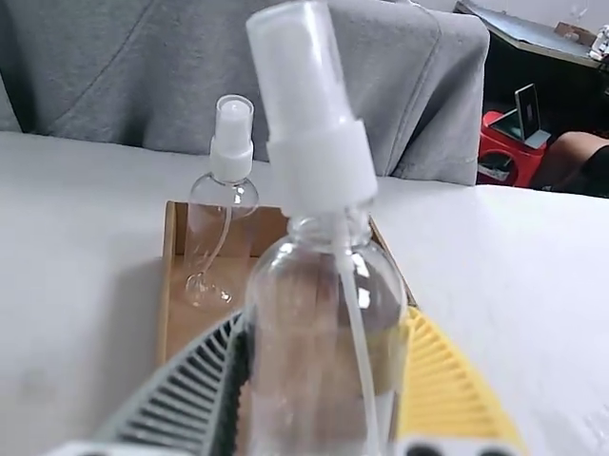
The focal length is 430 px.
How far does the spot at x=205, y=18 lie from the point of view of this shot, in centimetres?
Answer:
43.2 cm
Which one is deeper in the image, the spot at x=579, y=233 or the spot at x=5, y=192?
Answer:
The spot at x=579, y=233
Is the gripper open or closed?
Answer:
Closed around a bottle
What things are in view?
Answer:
Two clear spray bottles, a brown tray, gripper fingers, grey fabric, a red stool, a white surface
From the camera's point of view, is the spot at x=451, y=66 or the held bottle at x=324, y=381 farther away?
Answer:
The spot at x=451, y=66
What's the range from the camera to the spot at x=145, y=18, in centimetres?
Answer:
42.5 cm
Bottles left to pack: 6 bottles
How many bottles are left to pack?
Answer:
There are 6 bottles left to pack.
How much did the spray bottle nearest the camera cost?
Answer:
The photo can't show what the spray bottle cost, so I can't tell.
